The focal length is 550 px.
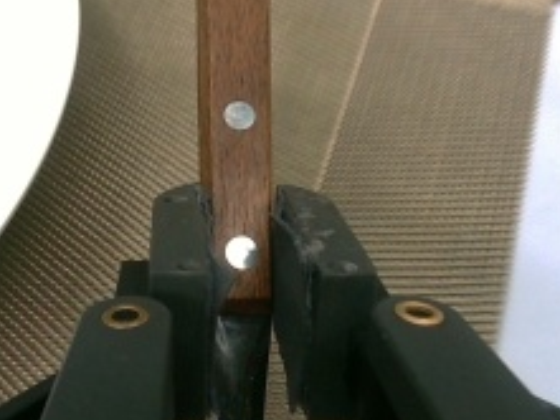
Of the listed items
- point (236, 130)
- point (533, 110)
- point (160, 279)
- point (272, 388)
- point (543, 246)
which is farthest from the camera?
point (533, 110)

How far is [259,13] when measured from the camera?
10.2 cm

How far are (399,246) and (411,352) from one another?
86 mm

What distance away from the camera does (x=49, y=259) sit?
14.5 centimetres

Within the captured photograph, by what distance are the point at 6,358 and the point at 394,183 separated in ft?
0.38

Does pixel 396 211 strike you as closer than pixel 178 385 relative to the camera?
No

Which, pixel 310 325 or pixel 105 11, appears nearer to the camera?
pixel 310 325

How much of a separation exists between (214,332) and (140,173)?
8.5 cm

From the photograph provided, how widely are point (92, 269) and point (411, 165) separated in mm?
94

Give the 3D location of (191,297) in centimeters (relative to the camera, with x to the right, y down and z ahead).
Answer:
(-1.3, 1.2, 7.6)

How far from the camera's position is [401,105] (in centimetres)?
17.4

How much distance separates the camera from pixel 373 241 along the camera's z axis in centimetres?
15.2

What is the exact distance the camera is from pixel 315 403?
0.08 meters

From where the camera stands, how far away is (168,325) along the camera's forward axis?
6.9cm

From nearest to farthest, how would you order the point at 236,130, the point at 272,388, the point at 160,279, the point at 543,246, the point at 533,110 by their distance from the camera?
the point at 160,279
the point at 236,130
the point at 272,388
the point at 543,246
the point at 533,110

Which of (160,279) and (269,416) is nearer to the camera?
(160,279)

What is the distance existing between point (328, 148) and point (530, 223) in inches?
2.26

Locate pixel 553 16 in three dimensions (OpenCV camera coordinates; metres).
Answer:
(0.085, -0.061, 0.192)

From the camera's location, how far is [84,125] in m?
0.17

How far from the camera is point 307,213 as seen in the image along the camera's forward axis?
9.5 cm

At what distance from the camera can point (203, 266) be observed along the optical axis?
0.08 m

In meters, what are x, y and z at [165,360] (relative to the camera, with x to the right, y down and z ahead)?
(-0.013, 0.018, 0.063)
